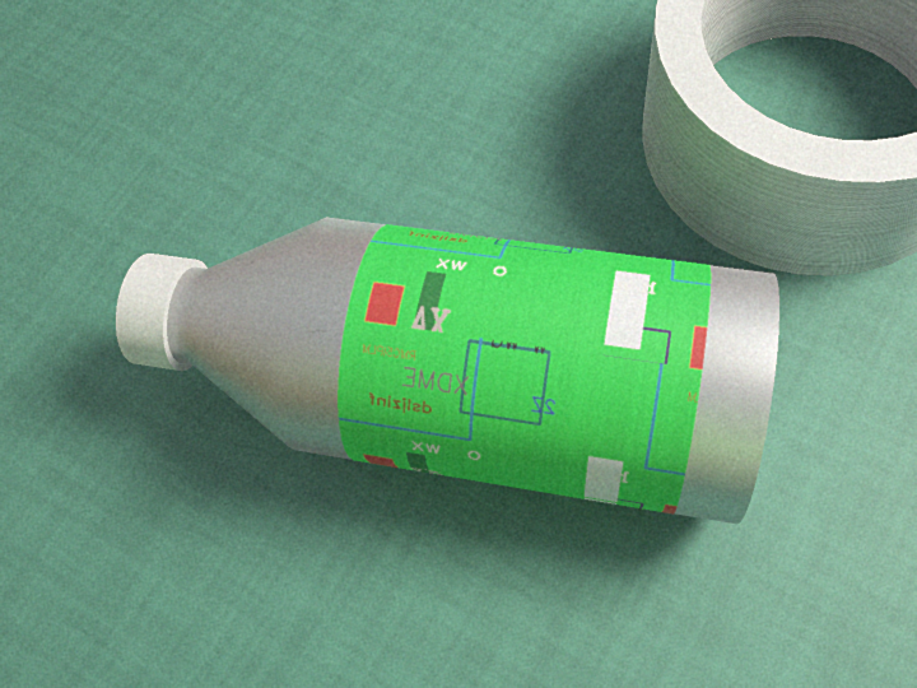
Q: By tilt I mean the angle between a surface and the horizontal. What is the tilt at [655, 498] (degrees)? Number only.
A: 83
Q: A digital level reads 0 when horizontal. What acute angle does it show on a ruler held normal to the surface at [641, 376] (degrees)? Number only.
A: 71
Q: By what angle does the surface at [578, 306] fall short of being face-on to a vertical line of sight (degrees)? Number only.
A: 6
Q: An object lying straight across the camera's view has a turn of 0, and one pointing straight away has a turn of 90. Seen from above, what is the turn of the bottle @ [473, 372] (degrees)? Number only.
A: 11
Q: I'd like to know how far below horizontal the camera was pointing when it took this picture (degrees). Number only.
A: 65
